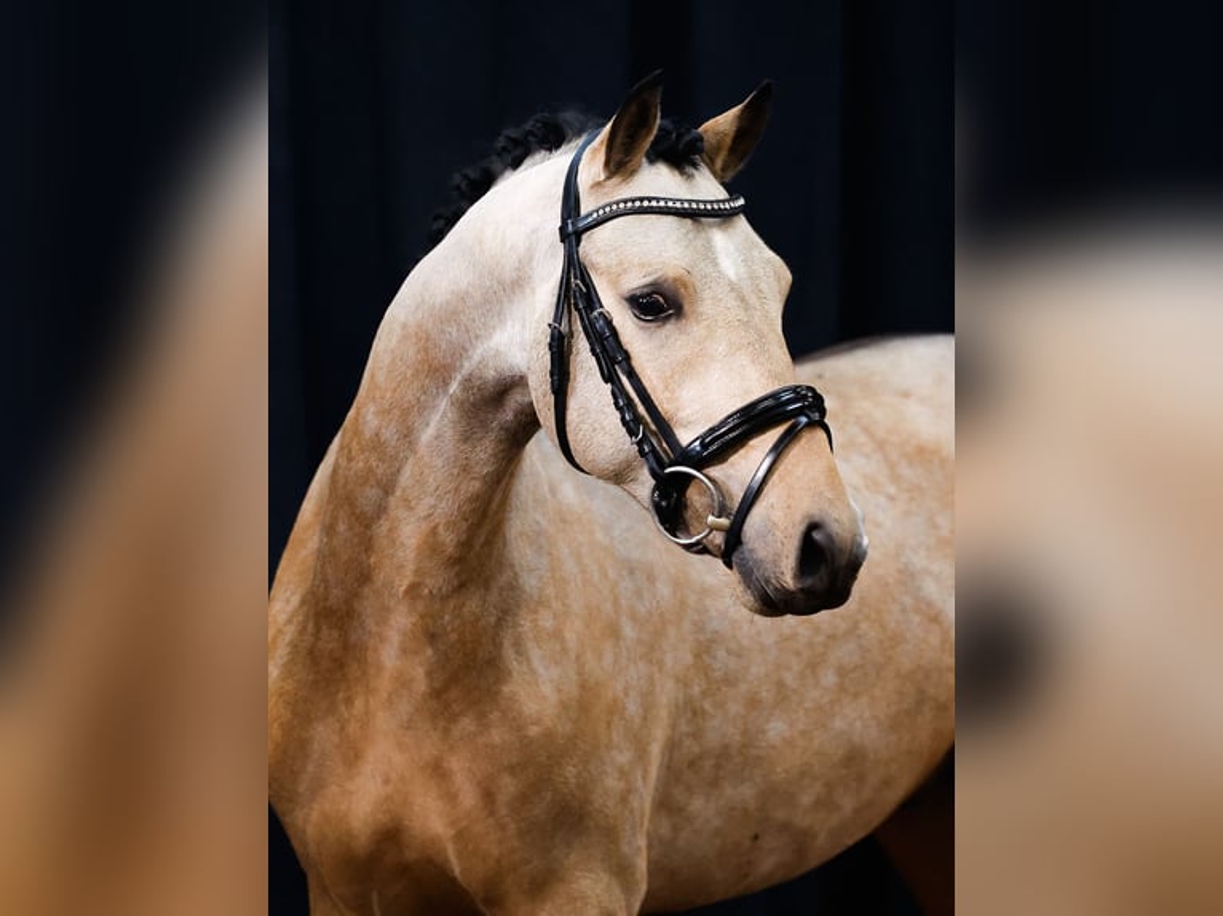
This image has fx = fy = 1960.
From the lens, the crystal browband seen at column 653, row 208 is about 2.10 meters away.
